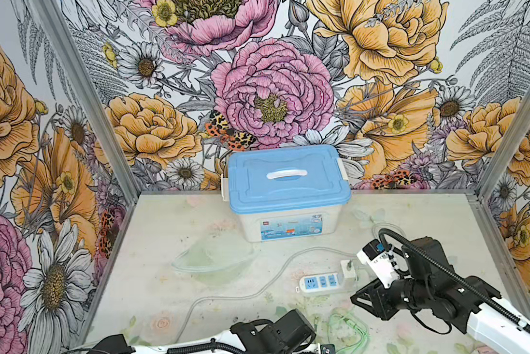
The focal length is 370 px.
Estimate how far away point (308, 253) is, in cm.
108.7
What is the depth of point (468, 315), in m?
0.551
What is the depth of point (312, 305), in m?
0.975
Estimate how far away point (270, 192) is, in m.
1.001
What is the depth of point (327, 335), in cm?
91.9
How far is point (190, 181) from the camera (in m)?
1.257
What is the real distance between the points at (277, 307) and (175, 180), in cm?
59.0
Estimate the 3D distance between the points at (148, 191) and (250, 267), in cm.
50.3
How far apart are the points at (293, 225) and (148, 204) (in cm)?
51.9
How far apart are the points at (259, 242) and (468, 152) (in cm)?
72.1
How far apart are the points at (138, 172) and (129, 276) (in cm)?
37.2
